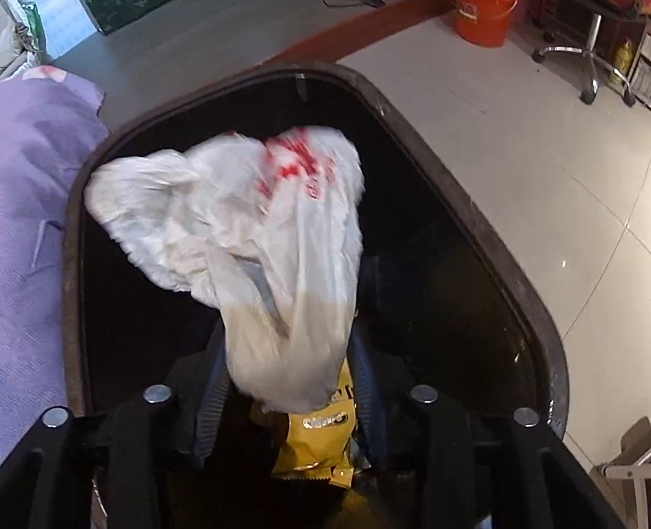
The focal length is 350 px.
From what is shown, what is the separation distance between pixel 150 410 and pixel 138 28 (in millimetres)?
2211

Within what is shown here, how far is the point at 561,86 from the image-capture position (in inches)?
39.93

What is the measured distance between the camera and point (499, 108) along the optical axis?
98.6cm

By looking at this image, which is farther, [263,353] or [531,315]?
[531,315]

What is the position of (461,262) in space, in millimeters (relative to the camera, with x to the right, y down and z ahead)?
(65, 0, 160)

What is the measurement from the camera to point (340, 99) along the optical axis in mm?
214

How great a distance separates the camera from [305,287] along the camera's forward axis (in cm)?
10.8

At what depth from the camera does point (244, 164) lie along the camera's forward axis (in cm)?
15.4

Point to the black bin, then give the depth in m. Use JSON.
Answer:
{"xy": [491, 238], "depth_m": 0.141}

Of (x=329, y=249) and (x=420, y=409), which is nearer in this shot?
(x=420, y=409)

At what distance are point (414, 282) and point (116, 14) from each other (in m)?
2.354

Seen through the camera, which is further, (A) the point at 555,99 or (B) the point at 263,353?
(A) the point at 555,99

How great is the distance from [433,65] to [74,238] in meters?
1.325

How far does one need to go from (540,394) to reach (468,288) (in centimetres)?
6.4

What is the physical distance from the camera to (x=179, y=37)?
1.258 metres

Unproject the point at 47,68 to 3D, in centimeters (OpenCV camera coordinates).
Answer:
(-32.4, -22.9, 26.9)

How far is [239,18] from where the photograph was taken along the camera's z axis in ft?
4.107

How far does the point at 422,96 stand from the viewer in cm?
104.7
